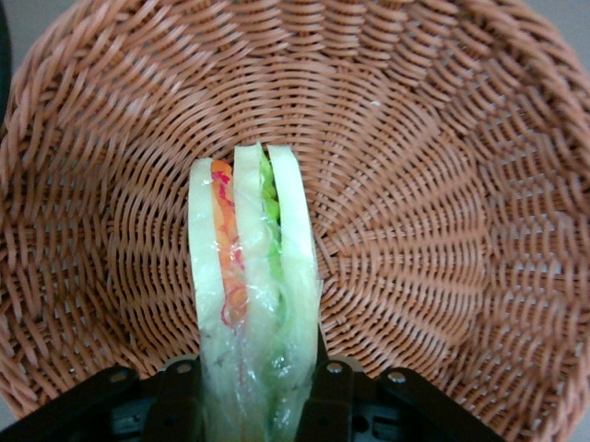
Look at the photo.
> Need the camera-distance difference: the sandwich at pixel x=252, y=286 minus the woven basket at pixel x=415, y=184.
-5.6 centimetres.
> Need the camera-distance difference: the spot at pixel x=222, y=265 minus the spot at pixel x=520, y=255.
-4.9 centimetres.
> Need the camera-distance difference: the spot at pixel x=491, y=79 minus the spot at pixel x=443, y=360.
-4.6 centimetres.
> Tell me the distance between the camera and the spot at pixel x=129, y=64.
16.3 centimetres.
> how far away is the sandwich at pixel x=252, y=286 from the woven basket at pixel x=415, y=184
10.7 centimetres.
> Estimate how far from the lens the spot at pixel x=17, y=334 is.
16.5 centimetres.
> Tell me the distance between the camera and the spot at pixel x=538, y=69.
14.6 centimetres.
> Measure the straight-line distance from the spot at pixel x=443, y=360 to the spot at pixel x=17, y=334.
22.1 centimetres.
